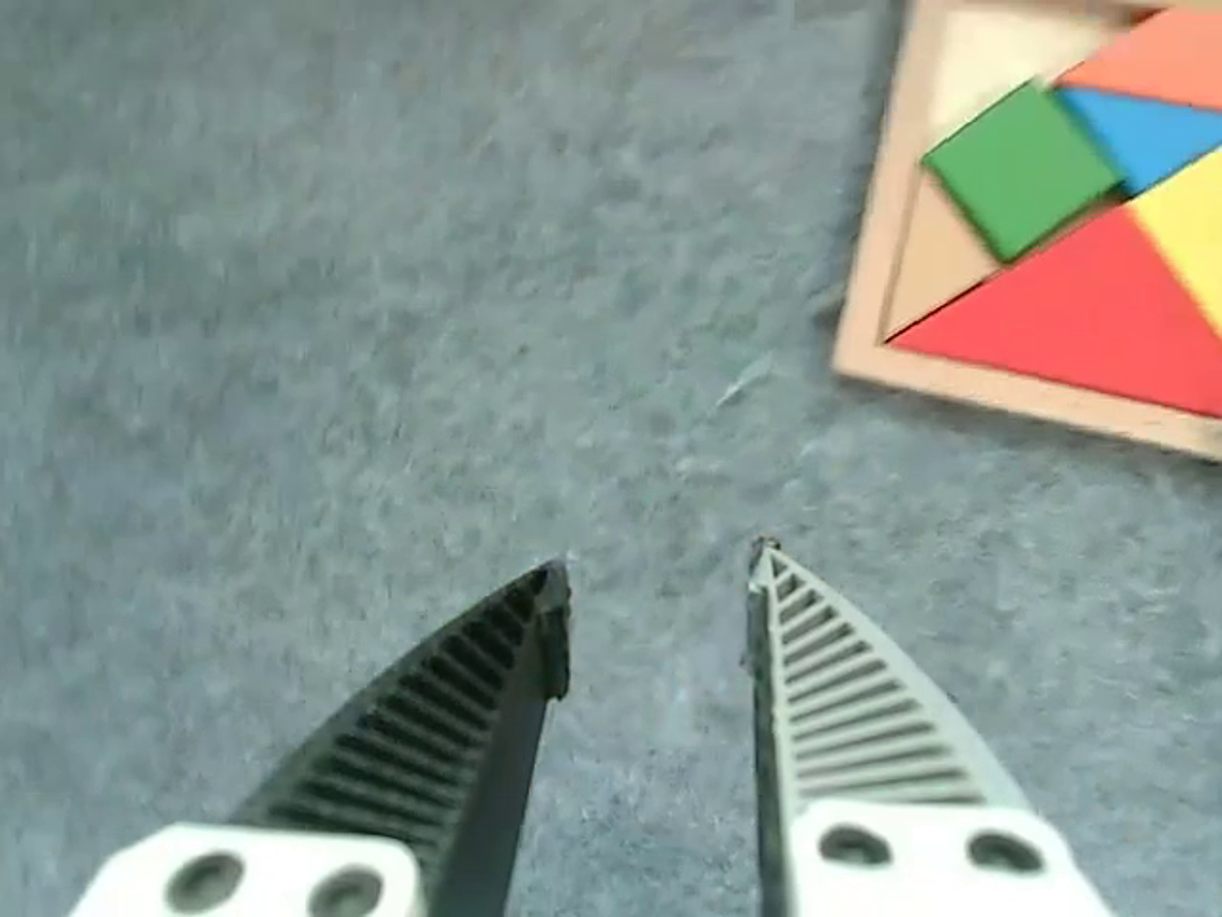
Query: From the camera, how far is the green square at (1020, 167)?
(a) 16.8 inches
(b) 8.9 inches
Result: b
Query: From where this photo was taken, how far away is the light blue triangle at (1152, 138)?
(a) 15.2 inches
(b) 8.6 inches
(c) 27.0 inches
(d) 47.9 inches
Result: b
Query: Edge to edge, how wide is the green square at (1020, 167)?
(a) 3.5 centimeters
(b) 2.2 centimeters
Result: a
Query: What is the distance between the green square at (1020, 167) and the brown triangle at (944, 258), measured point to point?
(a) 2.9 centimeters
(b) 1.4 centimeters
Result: a
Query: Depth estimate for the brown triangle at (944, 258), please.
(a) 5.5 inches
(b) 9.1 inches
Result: b
